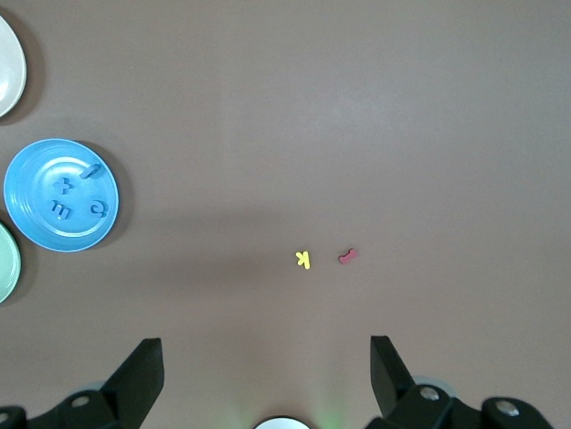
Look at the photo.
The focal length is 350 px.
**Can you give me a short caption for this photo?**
Sorting small colored letters on a tabletop

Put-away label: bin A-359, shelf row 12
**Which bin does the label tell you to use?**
Bin A-359

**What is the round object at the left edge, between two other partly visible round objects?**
It is a blue plate with small blue pieces on it.

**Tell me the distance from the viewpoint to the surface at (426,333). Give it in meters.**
0.673

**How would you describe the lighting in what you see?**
The lighting is soft and somewhat dim, with gentle shadows beside the plates.

